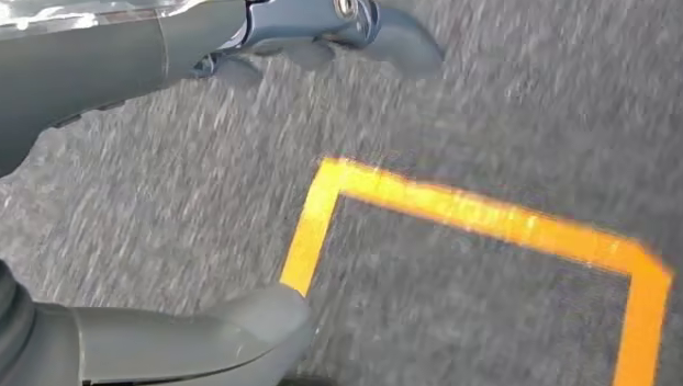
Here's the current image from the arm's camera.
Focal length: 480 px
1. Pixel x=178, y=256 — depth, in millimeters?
about 423 mm
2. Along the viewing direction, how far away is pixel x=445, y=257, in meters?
about 0.417 m
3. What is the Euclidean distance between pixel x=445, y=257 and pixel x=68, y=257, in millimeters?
about 340 mm
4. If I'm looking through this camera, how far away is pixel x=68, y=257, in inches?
about 16.7 in
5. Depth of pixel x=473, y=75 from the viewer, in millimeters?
about 437 mm
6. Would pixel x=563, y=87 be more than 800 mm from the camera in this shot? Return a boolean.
false
